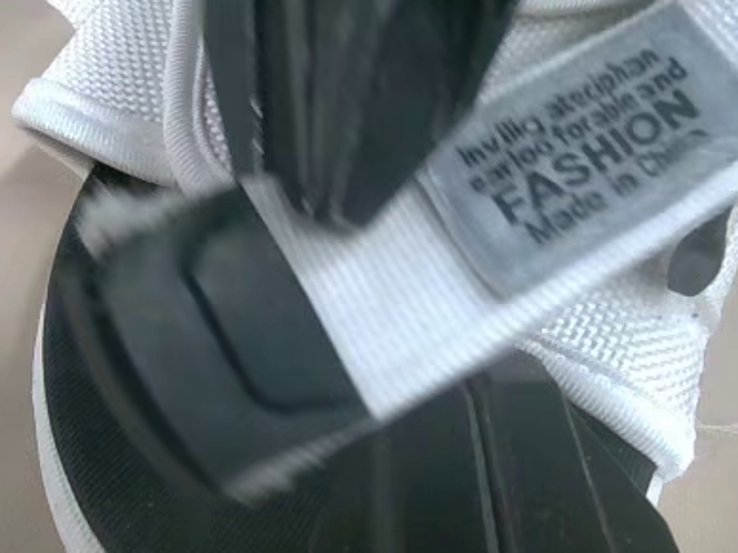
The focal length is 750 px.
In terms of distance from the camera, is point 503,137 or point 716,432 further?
point 716,432

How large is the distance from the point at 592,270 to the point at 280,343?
0.098 feet

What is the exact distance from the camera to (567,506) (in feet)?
0.198

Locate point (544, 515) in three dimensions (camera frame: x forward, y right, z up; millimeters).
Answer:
(60, 14, -20)

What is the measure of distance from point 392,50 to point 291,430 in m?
0.035

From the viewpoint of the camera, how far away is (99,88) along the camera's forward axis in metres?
0.124

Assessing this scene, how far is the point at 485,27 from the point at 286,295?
0.097ft

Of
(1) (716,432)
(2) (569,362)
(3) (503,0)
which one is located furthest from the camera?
(1) (716,432)

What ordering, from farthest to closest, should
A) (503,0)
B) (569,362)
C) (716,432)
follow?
(716,432), (569,362), (503,0)

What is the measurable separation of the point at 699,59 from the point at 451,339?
4.0 centimetres

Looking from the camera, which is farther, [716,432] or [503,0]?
[716,432]

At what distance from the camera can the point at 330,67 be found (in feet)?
0.211

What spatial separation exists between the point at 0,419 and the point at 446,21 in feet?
0.293

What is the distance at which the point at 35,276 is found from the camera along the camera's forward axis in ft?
0.435

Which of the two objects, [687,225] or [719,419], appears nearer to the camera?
[687,225]

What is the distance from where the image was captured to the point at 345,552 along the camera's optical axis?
0.059m

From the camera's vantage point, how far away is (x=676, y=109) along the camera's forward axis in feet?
0.250

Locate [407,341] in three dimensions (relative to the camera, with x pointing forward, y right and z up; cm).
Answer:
(6.9, 0.4, -0.6)

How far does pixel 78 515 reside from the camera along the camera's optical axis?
9.7cm

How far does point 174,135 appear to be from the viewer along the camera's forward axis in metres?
0.108

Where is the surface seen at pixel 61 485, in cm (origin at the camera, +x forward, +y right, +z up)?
(10.0, -4.2, -2.8)

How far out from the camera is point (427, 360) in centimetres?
6.9
